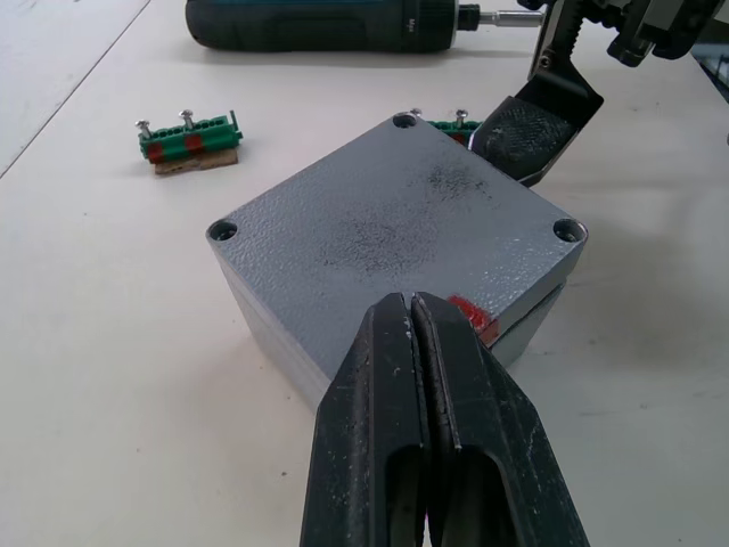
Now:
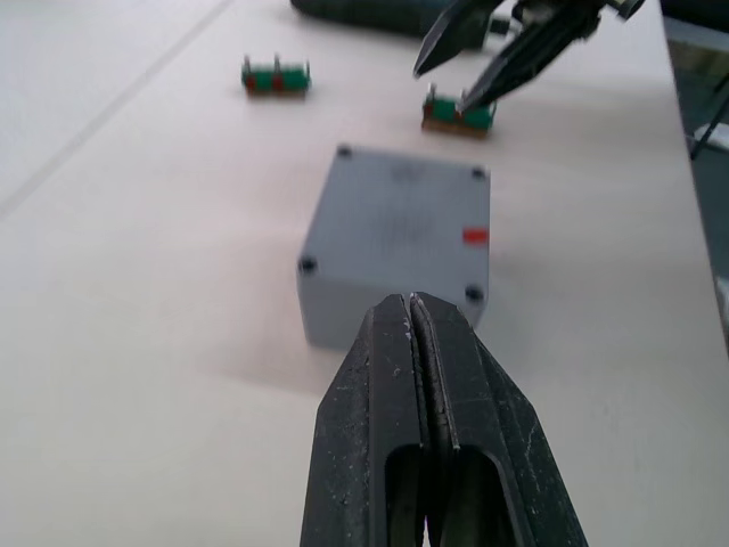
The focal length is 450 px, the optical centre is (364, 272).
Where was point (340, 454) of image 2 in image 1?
on the gripper
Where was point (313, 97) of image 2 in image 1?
[248, 153]
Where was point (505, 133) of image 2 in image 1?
hidden
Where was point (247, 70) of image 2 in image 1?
[148, 137]
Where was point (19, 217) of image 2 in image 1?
out of view
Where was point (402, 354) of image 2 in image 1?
on the gripper
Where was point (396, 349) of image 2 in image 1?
on the gripper
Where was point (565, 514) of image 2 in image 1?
on the gripper
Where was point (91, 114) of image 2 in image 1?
out of view
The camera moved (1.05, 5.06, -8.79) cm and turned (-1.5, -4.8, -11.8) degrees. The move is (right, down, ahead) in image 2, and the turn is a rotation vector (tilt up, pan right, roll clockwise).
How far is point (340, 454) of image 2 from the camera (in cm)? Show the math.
Match in image 1: it moves with the camera, so can't triangulate
Depth by eye ~ 5.8 cm
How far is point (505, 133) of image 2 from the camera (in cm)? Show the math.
Match in image 1: hidden, so can't triangulate
Depth by eye ~ 31.5 cm
